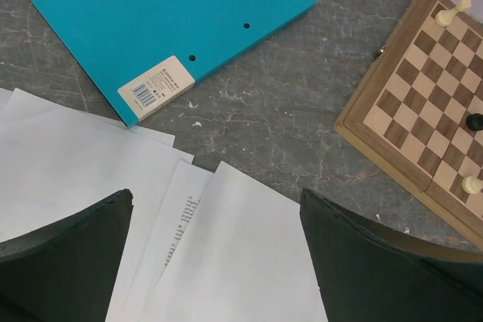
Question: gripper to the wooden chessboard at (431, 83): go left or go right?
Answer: right

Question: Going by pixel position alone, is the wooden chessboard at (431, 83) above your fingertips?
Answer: yes

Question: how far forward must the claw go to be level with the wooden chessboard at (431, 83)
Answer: 263 millimeters

